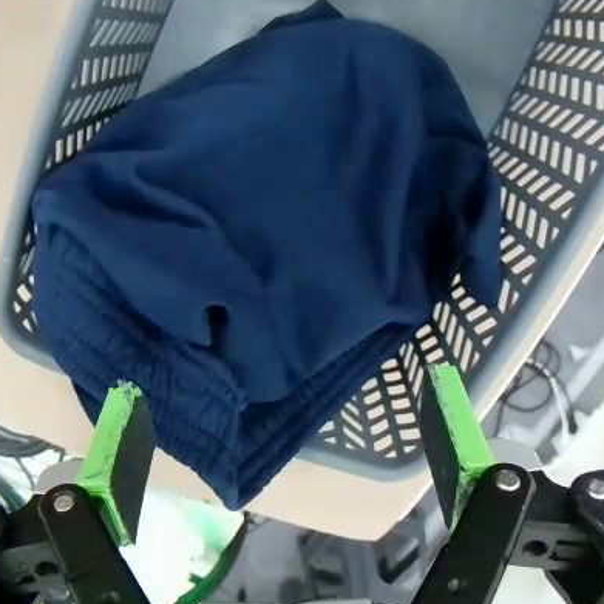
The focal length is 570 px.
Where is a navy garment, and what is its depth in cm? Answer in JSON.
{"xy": [274, 217], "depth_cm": 23.5}
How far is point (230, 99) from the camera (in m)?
0.219
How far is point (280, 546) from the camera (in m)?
1.820
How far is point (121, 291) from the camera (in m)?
0.182
